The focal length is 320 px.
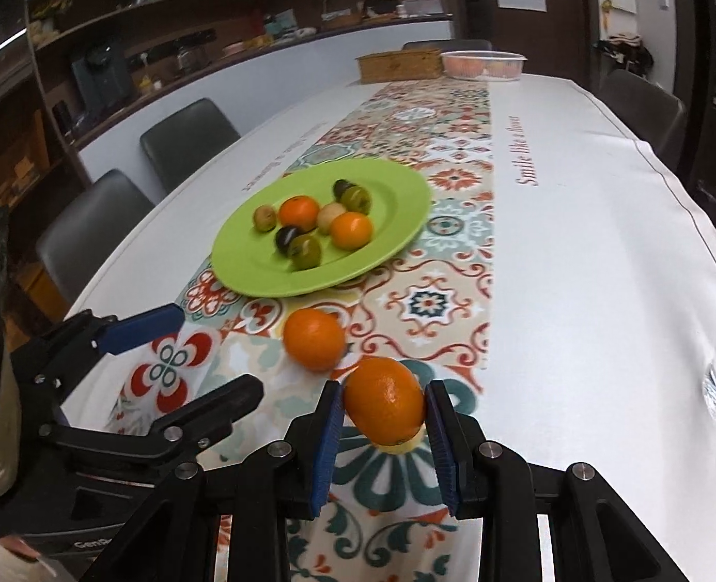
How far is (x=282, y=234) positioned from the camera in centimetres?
27.2

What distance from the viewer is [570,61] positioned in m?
1.390

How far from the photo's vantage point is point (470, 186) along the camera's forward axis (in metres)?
0.311

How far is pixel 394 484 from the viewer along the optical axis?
0.140 metres

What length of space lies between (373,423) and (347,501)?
0.221 feet

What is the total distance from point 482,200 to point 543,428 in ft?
0.737

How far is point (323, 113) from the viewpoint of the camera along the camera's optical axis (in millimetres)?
671

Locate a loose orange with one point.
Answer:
(313,339)

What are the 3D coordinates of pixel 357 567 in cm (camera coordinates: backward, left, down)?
(-11.3, 0.4, 13.5)

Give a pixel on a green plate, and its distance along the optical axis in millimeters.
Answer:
(245, 266), 275 millimeters

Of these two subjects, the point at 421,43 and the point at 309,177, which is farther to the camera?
the point at 421,43

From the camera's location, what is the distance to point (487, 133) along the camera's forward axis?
0.410 meters

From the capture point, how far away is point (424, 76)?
2.619ft

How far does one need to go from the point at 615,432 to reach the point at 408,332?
0.482 feet

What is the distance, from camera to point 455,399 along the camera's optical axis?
0.542 ft

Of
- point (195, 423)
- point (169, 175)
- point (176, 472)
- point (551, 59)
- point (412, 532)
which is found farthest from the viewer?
point (551, 59)

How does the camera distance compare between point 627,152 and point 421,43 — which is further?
point 421,43

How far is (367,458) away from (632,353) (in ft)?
0.595

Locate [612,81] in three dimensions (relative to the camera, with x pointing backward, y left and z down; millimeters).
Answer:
(-460, -606, -531)
